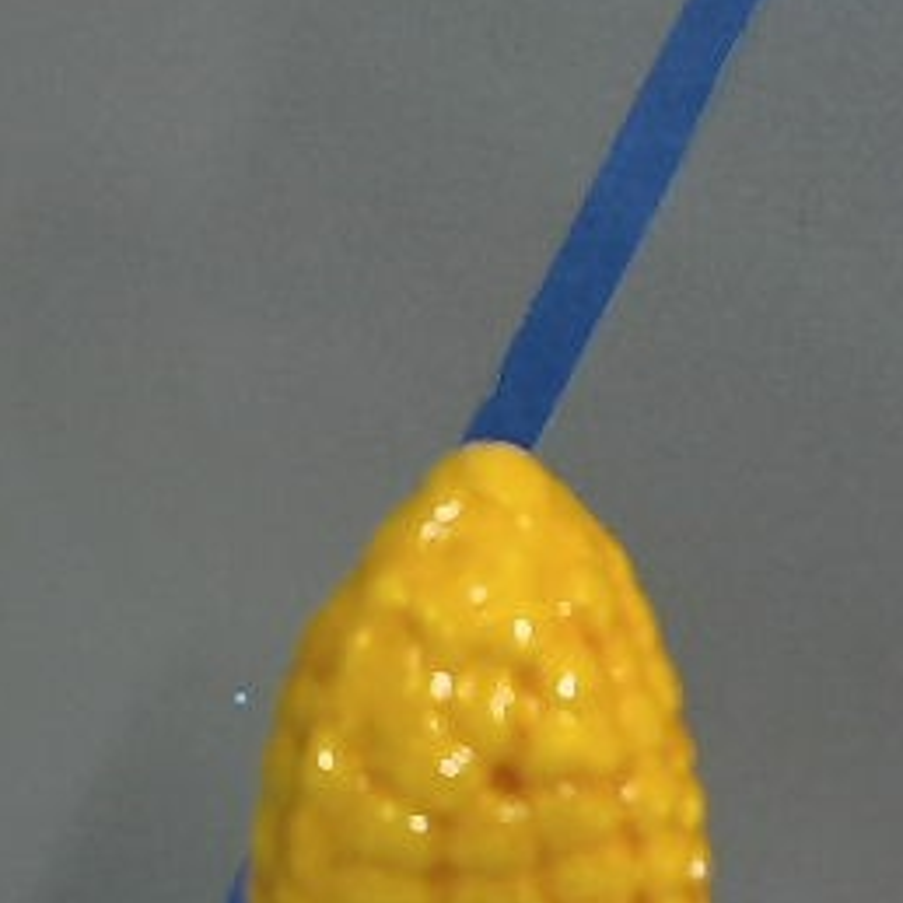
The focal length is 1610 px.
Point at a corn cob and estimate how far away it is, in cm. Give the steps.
Position in the image: (477, 862)
Edges: (258, 827), (702, 833)
Size in pixels = sqrt((702 - 258)^2 + (833 - 827)^2) = 444 px
Actual size ≈ 3.8 cm
Depth = focal length * actual size / size in pixels = 1610 * 3.8 / 444 = 13.8 cm
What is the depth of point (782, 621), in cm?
23.8
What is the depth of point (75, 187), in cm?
24.4
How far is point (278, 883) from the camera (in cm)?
13.8
